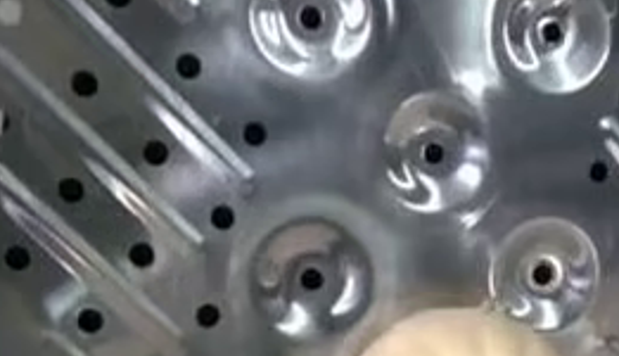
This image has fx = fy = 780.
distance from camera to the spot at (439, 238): 22.6cm.
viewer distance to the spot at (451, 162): 22.5cm.
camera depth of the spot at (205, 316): 22.2cm.
